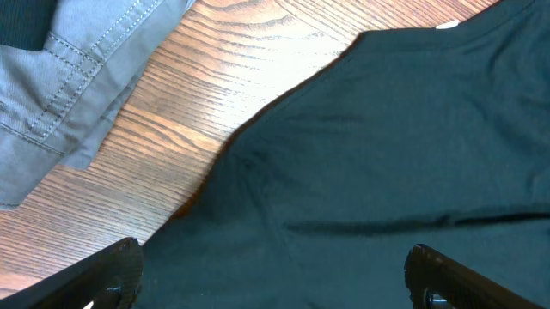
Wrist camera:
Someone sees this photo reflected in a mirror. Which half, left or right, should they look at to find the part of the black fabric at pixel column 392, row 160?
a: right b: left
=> b
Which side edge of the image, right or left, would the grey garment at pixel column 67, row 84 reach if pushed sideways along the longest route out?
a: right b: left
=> a
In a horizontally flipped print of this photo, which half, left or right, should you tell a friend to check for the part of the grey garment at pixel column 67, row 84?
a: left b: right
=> b
